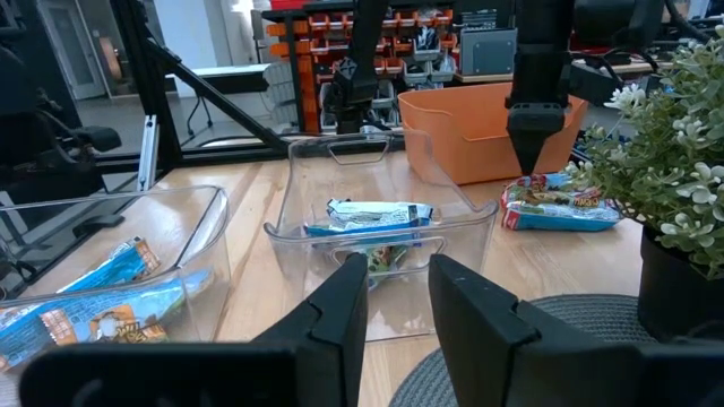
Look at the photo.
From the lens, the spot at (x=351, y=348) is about 67 mm away.
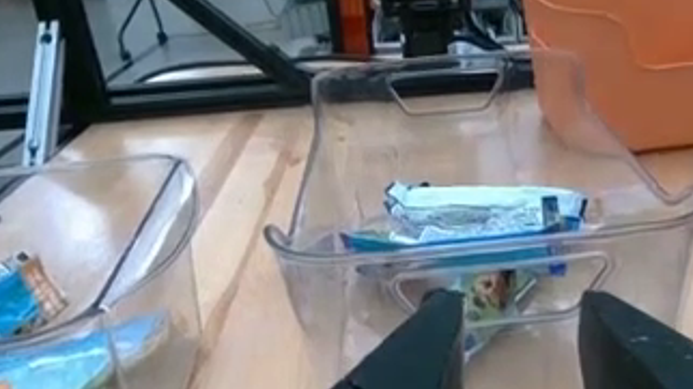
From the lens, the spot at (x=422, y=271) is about 233 mm away.
